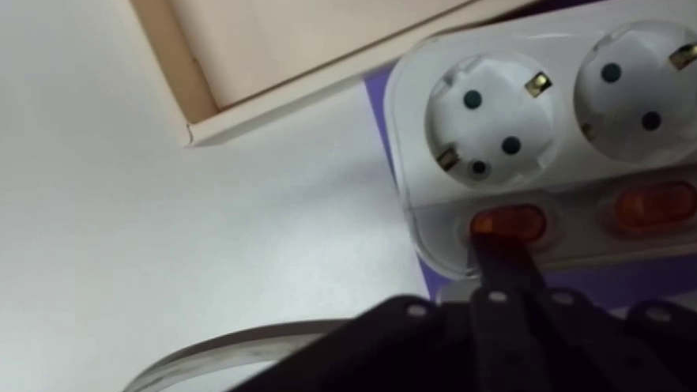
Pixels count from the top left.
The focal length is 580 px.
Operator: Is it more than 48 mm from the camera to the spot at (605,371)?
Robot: yes
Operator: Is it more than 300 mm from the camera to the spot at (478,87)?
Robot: no
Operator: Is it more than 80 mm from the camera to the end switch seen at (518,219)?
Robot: yes
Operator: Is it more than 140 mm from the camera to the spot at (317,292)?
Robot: yes
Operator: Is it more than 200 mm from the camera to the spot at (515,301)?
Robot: no
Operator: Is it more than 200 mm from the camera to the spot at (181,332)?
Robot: yes
